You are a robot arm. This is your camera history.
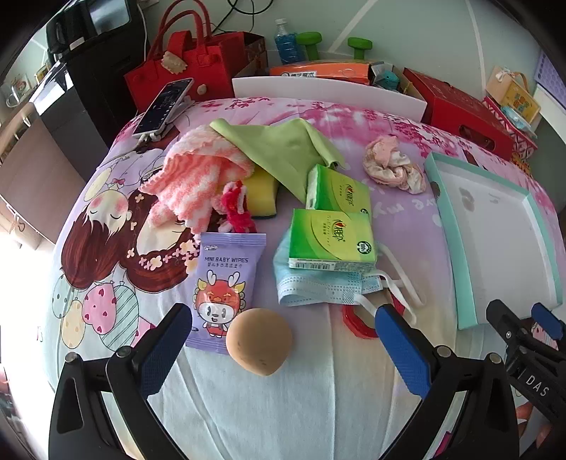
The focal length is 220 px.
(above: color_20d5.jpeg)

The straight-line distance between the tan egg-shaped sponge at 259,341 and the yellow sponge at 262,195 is 12.8 cm.
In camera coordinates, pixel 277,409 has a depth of 13.8 cm.
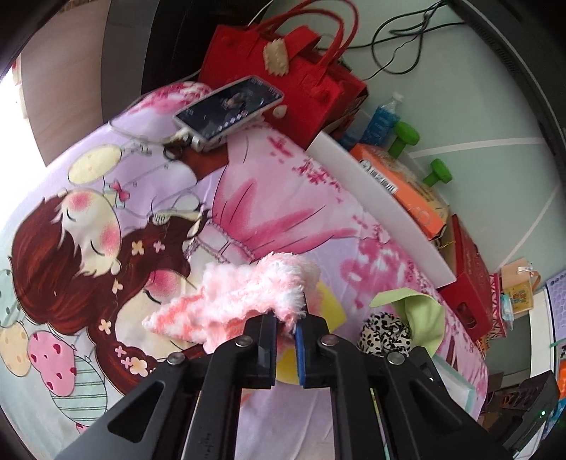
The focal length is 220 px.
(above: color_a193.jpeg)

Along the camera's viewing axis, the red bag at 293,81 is 30.1 cm out.
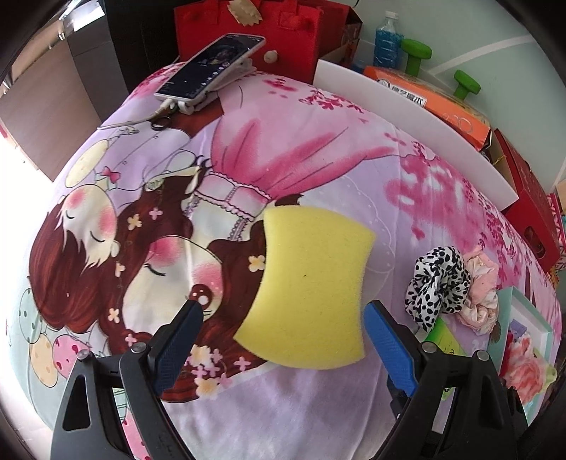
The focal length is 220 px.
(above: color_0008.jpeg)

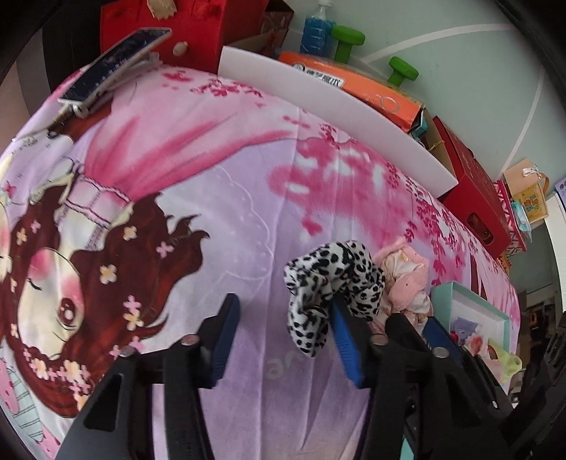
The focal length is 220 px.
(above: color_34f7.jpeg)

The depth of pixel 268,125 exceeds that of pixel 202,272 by 6.8 cm.
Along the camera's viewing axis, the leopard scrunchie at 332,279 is 11.7 cm out.
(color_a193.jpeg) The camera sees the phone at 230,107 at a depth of 25.4 cm.
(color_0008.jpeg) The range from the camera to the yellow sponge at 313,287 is 12.1 cm.
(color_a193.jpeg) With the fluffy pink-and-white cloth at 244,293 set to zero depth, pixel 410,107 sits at 31.8 cm.
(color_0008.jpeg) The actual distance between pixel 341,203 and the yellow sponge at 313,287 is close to 9.0 cm.
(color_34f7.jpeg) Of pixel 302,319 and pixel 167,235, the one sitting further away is pixel 167,235.
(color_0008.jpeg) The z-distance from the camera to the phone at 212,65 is 19.7 cm.
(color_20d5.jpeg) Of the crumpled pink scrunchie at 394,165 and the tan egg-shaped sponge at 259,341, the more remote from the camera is the crumpled pink scrunchie.
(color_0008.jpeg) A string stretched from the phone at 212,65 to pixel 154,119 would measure 10.2 cm.
